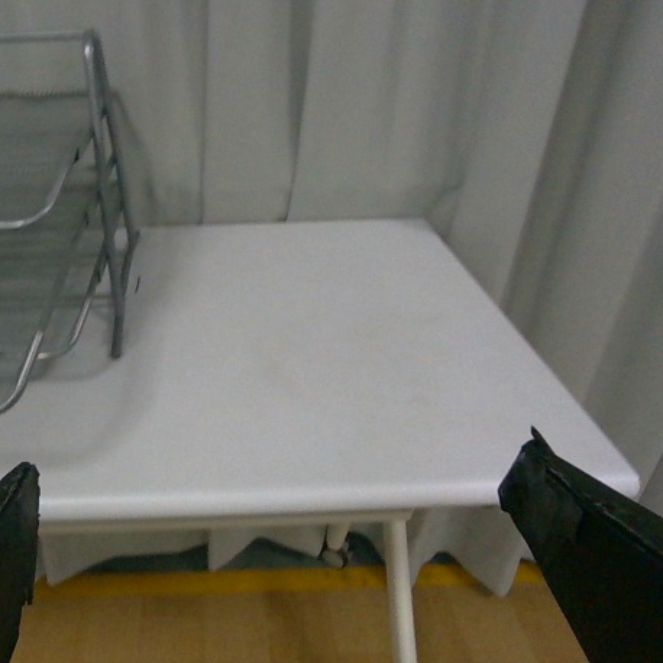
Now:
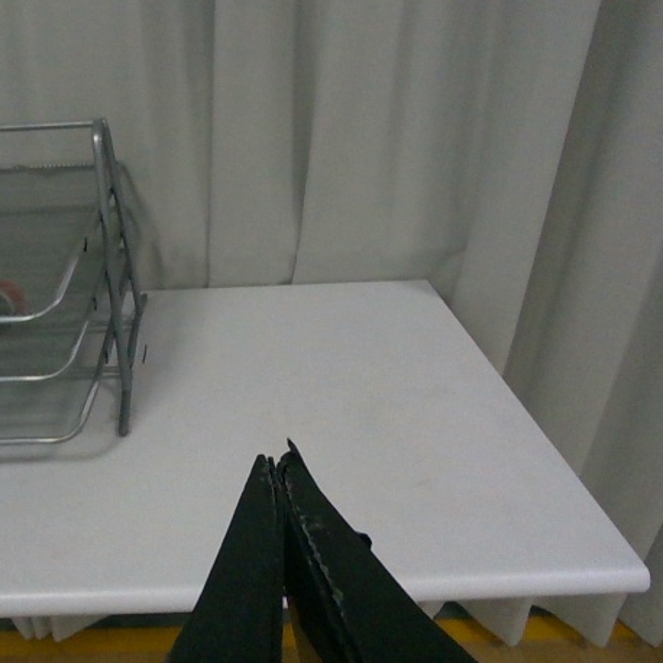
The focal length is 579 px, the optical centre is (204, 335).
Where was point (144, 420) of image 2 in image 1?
[137, 345]
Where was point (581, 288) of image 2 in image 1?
[578, 225]
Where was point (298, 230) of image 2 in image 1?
[294, 164]
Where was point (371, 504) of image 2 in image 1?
[365, 420]
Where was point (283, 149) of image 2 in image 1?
[279, 76]
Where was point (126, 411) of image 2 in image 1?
[119, 335]
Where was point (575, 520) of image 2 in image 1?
[568, 434]
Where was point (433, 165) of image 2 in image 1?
[432, 95]
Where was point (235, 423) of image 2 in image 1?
[228, 347]
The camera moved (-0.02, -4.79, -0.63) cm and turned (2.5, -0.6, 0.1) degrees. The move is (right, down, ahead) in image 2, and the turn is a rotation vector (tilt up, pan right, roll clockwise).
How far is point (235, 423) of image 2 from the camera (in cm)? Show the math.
Match in image 1: (228, 347)
Lens distortion: small
Corrected for the turn = (228, 347) rotated by (-2.5, 0.6, -0.1) degrees = (234, 372)
Disparity in y = 372 - 423 = -51 px
Pixels from centre = 372 - 335 = 37 px
Depth = (focal length · move down - pixels from centre · move ahead) / disparity = (579 · (-4.79) - 37 · (-0.63)) / (-51) = (-2773.41 - (-23.31)) / (-51) = -2750.1 / (-51) = 53.9 cm
